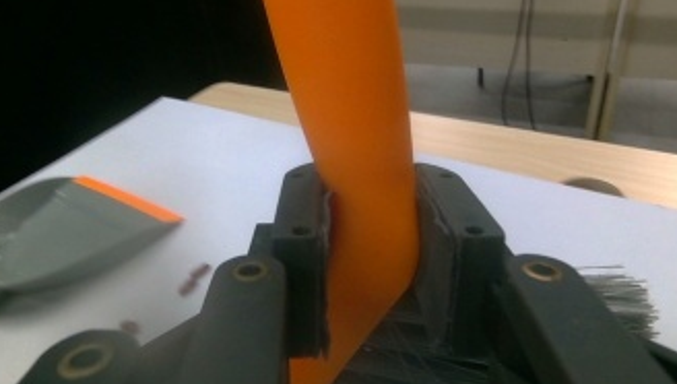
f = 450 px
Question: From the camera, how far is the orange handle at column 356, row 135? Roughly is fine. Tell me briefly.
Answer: About 8 centimetres.

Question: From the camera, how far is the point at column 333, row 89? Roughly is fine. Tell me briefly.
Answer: About 8 centimetres.

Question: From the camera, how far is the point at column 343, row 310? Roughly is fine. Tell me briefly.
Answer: About 10 centimetres.

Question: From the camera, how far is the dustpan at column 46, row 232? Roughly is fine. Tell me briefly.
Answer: About 42 centimetres.

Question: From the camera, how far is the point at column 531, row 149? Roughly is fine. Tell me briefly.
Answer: About 43 centimetres.

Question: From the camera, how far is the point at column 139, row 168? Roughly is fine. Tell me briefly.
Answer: About 49 centimetres.

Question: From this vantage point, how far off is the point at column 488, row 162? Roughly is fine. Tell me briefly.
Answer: The depth is 43 centimetres.

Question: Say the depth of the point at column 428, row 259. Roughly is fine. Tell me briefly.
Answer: Roughly 9 centimetres from the viewpoint.

